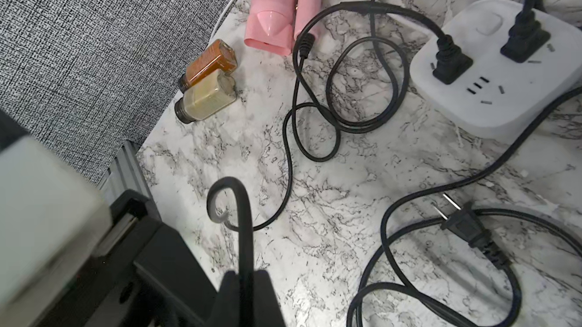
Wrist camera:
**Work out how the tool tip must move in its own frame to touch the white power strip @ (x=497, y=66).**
right 0.205m, up 0.016m, forward 0.180m

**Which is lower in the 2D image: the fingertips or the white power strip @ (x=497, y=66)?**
the fingertips

